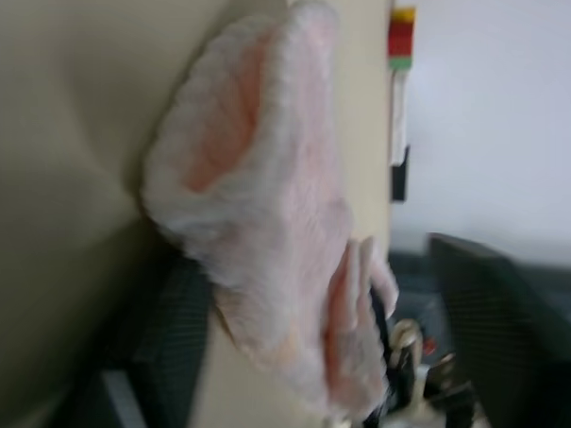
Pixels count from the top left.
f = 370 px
(1) What's the camera's distance to pixel (223, 89)?
Solution: Somewhere near 82 mm.
(2) What's the camera's distance to pixel (114, 205)?
Solution: Somewhere near 69 mm.
(3) What's the camera's distance to pixel (134, 234)?
Solution: Somewhere near 70 mm.
(4) What's the camera's distance to pixel (113, 124)?
Solution: Somewhere near 69 mm.
